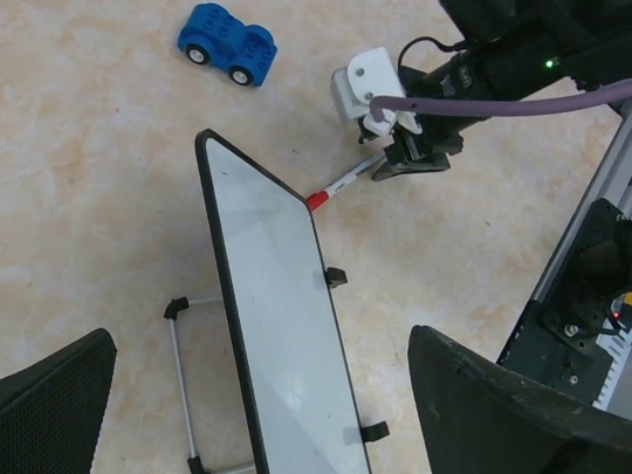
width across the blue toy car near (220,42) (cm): 5
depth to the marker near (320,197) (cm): 51
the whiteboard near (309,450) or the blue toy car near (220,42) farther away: blue toy car
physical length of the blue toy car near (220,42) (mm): 93
